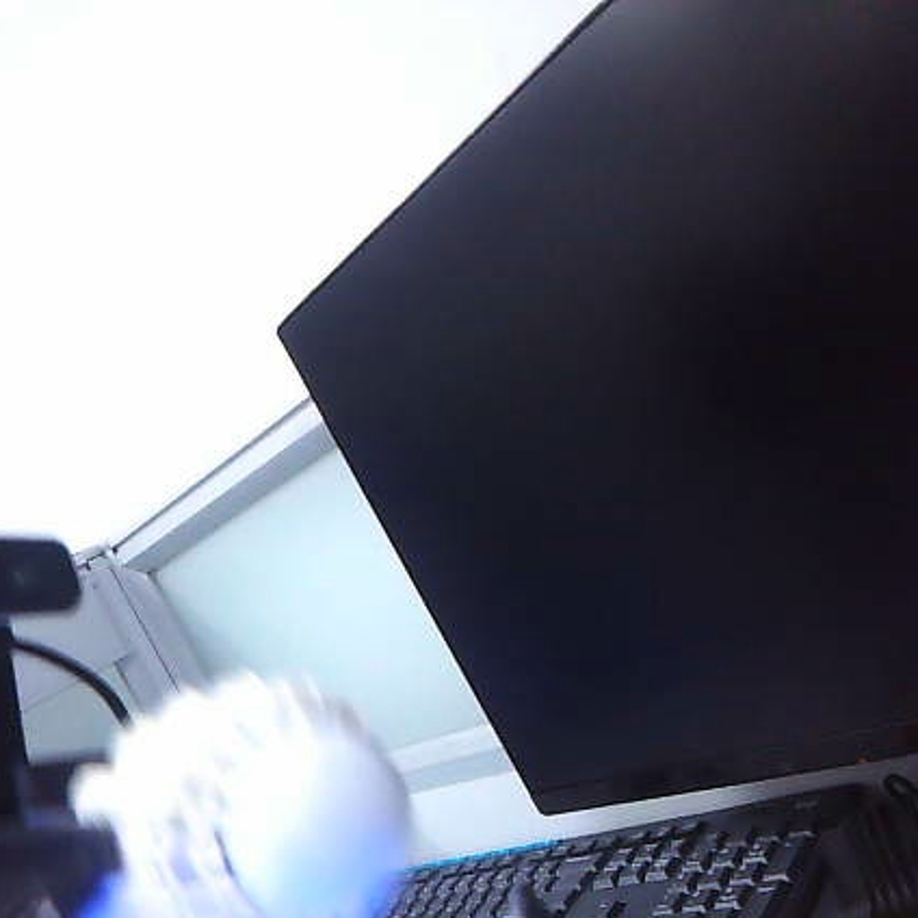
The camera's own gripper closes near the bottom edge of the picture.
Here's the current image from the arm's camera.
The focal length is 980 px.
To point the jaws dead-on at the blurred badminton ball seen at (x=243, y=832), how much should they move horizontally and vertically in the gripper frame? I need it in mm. 16 to the left / 53 down
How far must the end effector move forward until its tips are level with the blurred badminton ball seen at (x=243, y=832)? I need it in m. 0.053
